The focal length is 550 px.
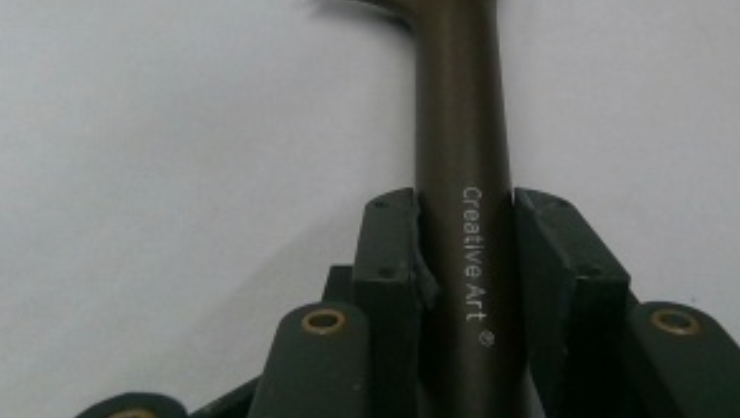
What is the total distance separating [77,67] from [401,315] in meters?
0.10

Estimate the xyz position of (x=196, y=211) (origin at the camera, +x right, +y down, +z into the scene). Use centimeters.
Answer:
(-3.6, 0.1, 11.7)

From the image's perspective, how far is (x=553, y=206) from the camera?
0.287 feet

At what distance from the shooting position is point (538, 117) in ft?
0.43

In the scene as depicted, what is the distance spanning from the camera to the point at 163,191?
0.12 m

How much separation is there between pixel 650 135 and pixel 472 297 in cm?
7.7

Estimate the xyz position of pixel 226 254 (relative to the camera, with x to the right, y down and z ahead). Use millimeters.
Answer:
(-29, 9, 113)

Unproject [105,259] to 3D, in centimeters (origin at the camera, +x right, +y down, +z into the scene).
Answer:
(-5.2, 1.0, 11.2)

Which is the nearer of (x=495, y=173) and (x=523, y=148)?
(x=495, y=173)

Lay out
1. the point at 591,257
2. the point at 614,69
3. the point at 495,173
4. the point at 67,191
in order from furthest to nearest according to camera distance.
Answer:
1. the point at 614,69
2. the point at 67,191
3. the point at 495,173
4. the point at 591,257

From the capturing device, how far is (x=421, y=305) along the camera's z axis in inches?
3.36

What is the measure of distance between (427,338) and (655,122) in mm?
88

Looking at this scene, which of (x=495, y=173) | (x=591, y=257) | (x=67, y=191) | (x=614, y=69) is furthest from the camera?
(x=614, y=69)

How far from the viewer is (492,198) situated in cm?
9.1

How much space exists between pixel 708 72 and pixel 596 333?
105mm

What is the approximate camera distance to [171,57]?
0.14 m

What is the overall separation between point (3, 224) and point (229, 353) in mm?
54

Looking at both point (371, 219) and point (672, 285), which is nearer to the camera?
point (371, 219)

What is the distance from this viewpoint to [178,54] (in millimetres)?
135

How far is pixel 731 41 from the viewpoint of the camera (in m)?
0.14

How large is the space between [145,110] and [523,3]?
0.10 m

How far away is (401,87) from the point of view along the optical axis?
0.13 meters

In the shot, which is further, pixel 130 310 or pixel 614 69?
pixel 614 69
